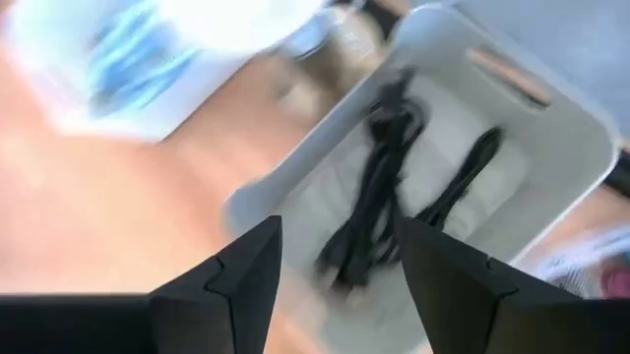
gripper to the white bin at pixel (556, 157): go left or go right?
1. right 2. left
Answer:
1
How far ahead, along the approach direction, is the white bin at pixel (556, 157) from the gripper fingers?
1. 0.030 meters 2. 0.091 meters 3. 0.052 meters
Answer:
2
